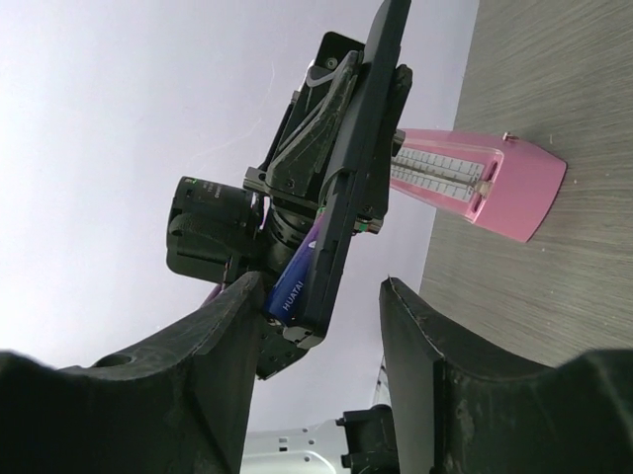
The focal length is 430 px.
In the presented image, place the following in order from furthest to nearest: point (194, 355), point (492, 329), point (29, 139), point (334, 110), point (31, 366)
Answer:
point (29, 139) → point (492, 329) → point (334, 110) → point (194, 355) → point (31, 366)

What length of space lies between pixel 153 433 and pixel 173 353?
0.02 meters

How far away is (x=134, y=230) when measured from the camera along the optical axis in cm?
69.5

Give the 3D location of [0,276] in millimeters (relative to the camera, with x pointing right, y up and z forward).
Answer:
(-488, -62, 670)

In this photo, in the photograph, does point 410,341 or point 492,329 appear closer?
point 410,341

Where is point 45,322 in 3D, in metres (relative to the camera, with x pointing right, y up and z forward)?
(-0.429, -0.136, 0.687)

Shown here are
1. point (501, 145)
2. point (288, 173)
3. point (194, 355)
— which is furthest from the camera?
point (501, 145)

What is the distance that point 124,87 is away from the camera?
671mm

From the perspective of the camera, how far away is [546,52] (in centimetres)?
47.5

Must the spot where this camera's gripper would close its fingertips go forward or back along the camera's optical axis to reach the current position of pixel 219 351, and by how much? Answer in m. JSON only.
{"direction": "back", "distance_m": 0.059}

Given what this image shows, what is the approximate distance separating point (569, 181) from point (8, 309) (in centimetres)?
79.3

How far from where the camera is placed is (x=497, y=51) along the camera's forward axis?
584 millimetres

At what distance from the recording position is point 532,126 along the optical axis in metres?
0.47

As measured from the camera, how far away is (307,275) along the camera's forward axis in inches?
5.37

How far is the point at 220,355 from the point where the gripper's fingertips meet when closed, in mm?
63

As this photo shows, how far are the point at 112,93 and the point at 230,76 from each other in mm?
184

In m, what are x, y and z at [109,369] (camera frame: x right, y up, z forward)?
(-0.032, -0.021, 0.067)

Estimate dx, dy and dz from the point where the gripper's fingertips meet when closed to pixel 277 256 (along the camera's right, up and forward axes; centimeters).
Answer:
(-2.9, 0.3, 15.9)

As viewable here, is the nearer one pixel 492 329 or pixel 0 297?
pixel 492 329

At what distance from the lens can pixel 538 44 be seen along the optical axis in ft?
1.61

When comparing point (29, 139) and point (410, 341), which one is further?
point (29, 139)

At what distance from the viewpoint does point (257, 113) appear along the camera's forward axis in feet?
2.33

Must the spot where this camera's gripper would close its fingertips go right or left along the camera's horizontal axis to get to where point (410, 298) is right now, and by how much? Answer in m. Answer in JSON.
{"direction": "right", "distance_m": 0.025}

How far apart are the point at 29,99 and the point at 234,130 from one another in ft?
1.00

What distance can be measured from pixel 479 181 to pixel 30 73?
659 mm

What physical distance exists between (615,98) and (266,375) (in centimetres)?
38.7

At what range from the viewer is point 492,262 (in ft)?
1.66
